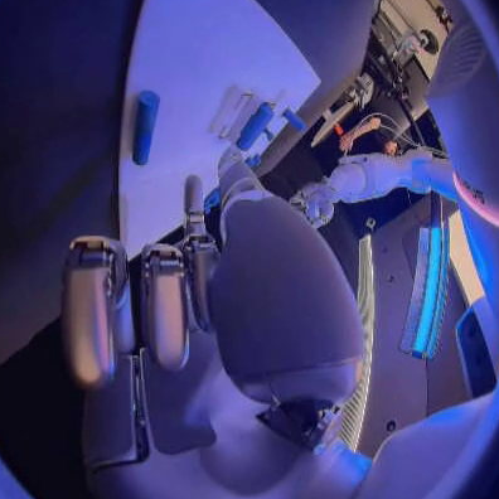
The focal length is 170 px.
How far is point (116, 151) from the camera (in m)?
0.125
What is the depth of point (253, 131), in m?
0.200
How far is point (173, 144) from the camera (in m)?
0.164
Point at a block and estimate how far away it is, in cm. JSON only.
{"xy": [145, 124], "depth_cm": 10.6}
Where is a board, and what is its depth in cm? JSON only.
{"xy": [199, 39], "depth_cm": 8.8}
